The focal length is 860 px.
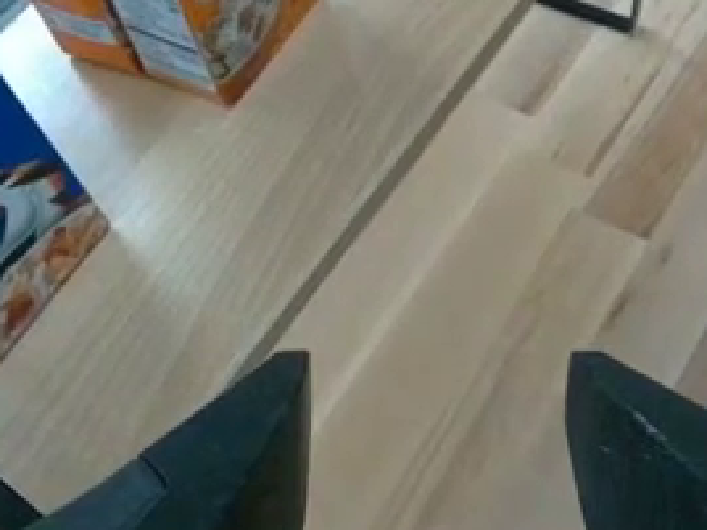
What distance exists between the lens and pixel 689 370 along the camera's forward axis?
408 millimetres

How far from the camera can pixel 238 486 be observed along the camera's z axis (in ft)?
0.23

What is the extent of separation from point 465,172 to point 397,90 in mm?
162

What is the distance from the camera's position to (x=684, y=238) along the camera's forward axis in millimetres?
442

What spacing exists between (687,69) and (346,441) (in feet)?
0.96

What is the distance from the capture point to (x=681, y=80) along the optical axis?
0.49 meters

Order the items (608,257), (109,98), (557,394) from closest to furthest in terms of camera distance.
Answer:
(109,98) → (557,394) → (608,257)

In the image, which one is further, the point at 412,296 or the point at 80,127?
the point at 412,296

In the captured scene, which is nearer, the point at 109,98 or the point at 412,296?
the point at 109,98

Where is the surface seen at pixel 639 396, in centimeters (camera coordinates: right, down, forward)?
(3.0, 1.4, 9.0)

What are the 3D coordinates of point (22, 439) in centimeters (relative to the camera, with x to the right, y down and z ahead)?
(-10.8, 5.6, 28.1)

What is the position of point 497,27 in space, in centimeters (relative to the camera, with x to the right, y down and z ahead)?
(5.7, -9.5, 33.7)

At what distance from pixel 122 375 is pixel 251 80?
0.13 meters

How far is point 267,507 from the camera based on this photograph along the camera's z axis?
80 mm

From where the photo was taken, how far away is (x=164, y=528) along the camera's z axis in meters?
0.06

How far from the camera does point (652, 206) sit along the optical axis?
0.45m

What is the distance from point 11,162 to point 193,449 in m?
0.21

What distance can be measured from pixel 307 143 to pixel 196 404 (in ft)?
0.35

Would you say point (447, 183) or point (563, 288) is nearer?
point (563, 288)

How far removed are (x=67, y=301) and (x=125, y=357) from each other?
33mm

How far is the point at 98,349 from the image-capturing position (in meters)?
0.29

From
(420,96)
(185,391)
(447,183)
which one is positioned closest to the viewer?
(185,391)

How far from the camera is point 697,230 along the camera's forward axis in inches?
17.43
